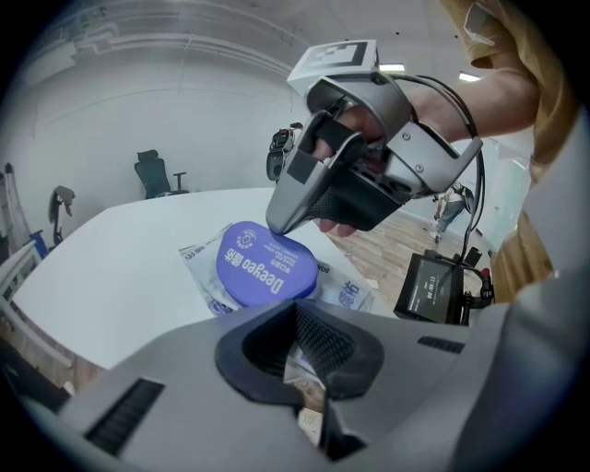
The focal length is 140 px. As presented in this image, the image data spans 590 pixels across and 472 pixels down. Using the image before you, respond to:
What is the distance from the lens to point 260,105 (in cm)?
214.6

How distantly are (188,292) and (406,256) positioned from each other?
2067 mm

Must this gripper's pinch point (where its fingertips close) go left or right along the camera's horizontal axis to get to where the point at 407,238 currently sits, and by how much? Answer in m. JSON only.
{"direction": "right", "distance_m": 1.792}

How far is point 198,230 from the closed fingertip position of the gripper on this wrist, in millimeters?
252

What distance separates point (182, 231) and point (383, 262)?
5.608 feet

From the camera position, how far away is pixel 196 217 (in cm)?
30.4

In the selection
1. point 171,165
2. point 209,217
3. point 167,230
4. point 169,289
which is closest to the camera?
point 169,289

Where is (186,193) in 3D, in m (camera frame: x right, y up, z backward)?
(-1.563, 0.584, -1.708)

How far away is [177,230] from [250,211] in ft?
0.58

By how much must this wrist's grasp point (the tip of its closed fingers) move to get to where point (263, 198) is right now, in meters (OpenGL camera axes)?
(-0.108, 0.168, -0.341)

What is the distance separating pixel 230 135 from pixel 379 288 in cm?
314.2

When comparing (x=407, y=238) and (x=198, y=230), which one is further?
(x=407, y=238)

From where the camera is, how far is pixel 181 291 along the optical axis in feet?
0.43

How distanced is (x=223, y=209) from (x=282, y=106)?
3.47 metres

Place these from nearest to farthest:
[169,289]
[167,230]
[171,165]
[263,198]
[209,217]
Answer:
[169,289]
[167,230]
[209,217]
[263,198]
[171,165]

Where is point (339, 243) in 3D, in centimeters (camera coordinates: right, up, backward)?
(57.3, -13.6, -166.0)

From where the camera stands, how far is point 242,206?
0.37 metres

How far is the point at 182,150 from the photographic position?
166.7 centimetres

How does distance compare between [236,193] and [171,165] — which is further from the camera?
[171,165]

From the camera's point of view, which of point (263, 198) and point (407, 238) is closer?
point (263, 198)

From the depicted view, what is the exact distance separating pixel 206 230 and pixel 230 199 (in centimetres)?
20.8

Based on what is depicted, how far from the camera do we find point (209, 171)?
2.14 meters

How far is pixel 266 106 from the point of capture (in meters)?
2.24

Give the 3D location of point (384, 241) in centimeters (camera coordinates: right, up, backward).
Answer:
(128.8, -11.6, -174.7)

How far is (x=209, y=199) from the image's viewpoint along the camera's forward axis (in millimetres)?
427

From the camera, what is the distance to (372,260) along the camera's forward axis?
1407 millimetres
